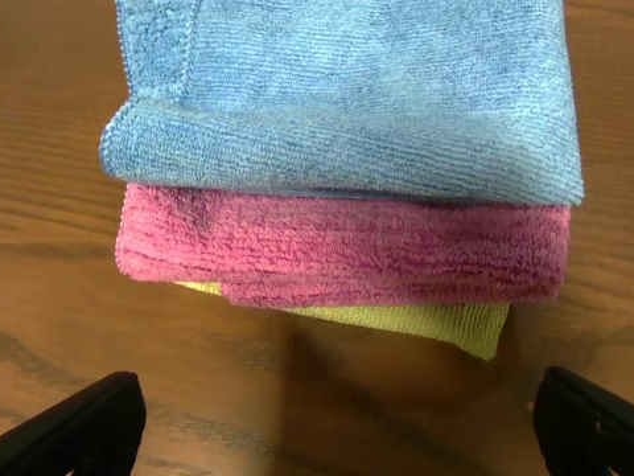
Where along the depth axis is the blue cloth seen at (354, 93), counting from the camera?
14.3 cm.
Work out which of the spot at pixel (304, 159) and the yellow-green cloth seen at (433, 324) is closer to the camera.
The spot at pixel (304, 159).
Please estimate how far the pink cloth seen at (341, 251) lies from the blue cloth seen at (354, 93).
5.3 cm.
